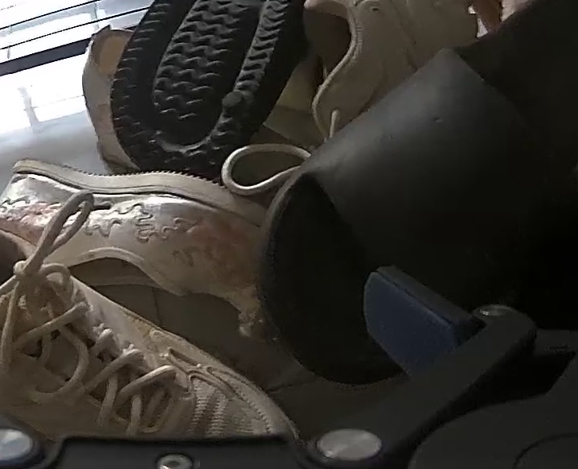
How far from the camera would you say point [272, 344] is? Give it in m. 0.371
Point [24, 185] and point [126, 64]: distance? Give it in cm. 11.8
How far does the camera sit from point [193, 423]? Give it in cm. 30.0
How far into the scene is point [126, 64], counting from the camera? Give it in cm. 41.2
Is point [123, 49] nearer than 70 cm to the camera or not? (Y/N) Y.
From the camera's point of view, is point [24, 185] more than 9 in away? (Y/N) Y.
